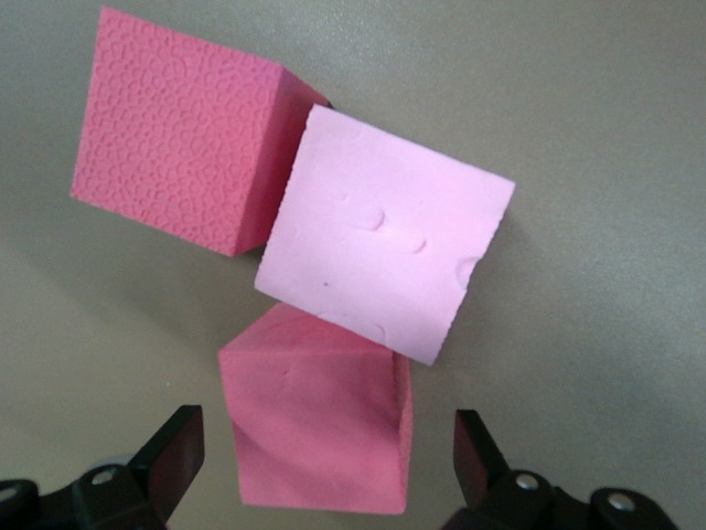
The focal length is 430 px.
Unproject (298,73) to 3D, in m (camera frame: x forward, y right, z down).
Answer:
(0.179, -0.024, -0.082)

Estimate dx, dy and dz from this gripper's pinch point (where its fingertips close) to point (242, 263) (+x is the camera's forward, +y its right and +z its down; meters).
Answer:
(0.036, -0.043, -0.065)

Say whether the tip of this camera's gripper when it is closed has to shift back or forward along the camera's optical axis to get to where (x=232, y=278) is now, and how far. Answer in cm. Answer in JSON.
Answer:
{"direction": "forward", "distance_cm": 3.9}

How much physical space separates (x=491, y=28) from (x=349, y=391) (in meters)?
0.14

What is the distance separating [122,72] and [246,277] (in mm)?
98

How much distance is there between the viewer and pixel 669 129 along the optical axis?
0.16 m

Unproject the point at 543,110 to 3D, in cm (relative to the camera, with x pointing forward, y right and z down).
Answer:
(16.6, 7.3, -6.2)

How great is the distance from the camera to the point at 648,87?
0.16 m

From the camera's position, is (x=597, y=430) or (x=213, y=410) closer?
(x=597, y=430)

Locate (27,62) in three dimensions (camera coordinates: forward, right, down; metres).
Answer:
(0.199, -0.154, -0.097)

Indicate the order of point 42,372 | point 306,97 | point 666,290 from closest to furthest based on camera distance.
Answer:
point 306,97
point 666,290
point 42,372

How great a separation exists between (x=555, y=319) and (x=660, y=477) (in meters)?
0.09

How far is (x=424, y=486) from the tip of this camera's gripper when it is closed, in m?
0.07

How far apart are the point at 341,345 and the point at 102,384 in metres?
0.16

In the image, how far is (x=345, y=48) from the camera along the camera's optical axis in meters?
0.17

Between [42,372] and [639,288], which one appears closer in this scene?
[639,288]

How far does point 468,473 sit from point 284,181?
0.11 m

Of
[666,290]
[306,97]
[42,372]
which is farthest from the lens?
[42,372]

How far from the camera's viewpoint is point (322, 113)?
0.403 ft

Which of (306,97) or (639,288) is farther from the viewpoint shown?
(639,288)

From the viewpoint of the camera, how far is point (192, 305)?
20.9 centimetres

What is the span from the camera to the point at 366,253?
5.07 inches

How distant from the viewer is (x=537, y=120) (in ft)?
0.55

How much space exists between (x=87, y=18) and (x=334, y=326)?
17.8 centimetres

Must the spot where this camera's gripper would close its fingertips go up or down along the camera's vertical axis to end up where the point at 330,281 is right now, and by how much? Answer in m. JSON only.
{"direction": "up", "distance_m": 0.059}

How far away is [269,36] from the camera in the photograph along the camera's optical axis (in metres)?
0.18

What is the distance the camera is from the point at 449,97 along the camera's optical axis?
0.17 metres
